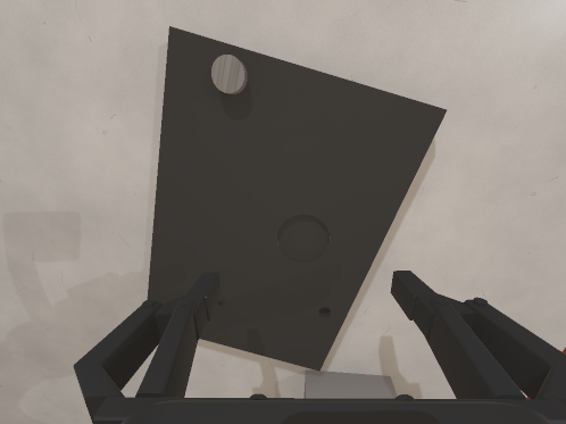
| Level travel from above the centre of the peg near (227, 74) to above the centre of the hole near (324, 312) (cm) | 16.1 cm |
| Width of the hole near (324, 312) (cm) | 0.9 cm |
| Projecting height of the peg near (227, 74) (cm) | 0.7 cm |
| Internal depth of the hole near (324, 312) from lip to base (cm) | 0.6 cm |
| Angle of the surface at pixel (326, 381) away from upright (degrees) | 0 deg |
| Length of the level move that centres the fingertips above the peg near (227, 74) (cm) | 10.9 cm |
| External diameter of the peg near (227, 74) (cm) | 1.7 cm |
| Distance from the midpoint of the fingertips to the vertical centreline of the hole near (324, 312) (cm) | 5.3 cm |
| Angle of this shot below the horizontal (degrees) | 70 deg |
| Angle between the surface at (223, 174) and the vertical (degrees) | 90 deg |
